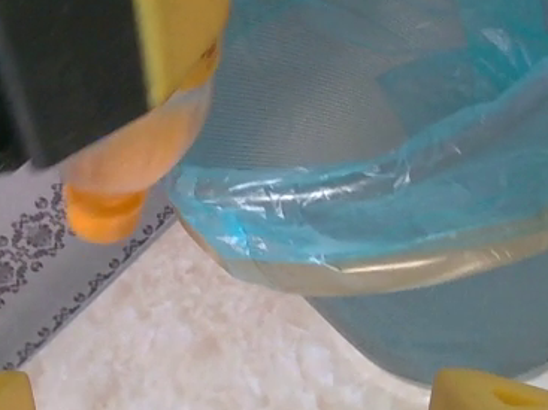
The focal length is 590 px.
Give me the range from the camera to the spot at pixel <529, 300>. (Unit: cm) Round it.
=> 33 centimetres
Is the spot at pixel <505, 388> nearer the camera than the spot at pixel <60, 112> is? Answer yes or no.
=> yes
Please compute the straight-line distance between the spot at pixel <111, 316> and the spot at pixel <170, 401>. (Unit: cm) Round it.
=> 14 centimetres
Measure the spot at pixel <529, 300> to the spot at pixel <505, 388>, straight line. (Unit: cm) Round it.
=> 27 centimetres
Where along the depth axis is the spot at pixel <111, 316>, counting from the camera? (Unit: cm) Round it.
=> 63 centimetres
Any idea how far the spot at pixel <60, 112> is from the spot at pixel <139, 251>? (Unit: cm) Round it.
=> 58 centimetres
